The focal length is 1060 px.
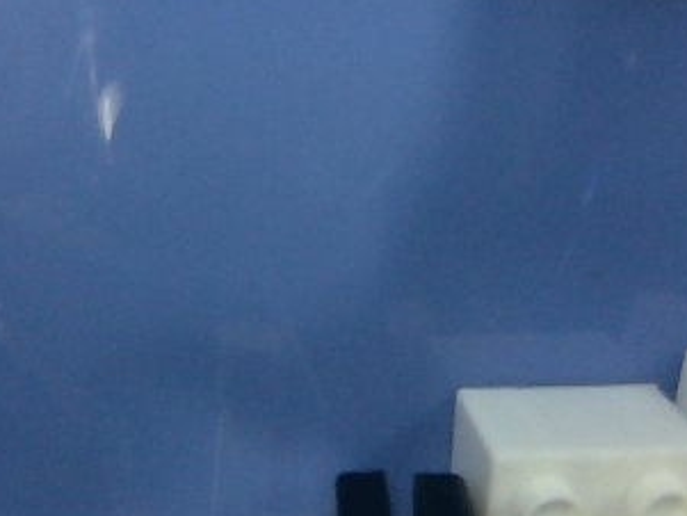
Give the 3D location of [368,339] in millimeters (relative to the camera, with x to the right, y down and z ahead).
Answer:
(4, 12, 162)

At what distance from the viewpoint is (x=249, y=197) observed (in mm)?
151

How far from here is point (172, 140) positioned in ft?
0.481

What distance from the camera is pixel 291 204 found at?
6.00 inches

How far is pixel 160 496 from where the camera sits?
6.52 inches

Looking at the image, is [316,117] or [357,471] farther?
[357,471]

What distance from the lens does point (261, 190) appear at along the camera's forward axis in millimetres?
151

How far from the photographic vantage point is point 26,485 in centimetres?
16.2

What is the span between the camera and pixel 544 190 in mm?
157

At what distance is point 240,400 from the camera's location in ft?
0.532

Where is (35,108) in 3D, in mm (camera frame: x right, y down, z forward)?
(-42, -20, 142)

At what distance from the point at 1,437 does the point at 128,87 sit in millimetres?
56

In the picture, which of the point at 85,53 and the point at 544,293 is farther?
the point at 544,293

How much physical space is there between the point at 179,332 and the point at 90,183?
1.02 inches

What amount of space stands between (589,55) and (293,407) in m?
0.069

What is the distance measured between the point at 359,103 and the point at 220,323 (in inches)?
1.51

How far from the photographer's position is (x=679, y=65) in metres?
0.154

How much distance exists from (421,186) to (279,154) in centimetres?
2.1

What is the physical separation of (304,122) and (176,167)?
0.063 feet

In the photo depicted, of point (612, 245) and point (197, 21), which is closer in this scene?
point (197, 21)

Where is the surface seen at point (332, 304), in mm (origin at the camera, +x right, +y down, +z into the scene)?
(-2, 7, 159)
